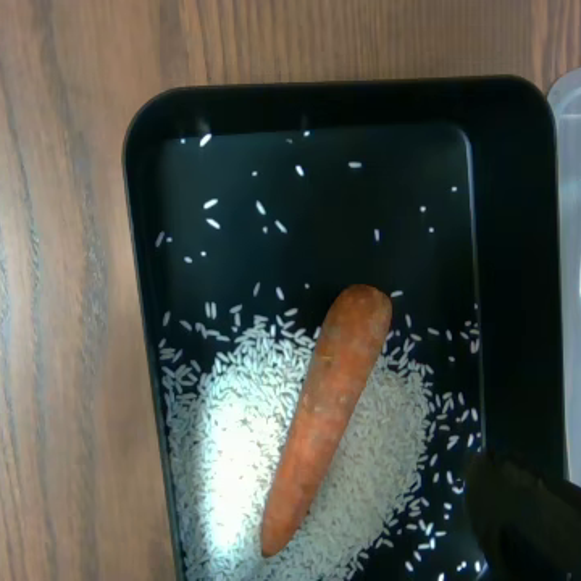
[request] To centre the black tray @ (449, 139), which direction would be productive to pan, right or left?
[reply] Right.
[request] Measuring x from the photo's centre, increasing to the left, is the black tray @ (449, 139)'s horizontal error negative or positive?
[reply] Negative.
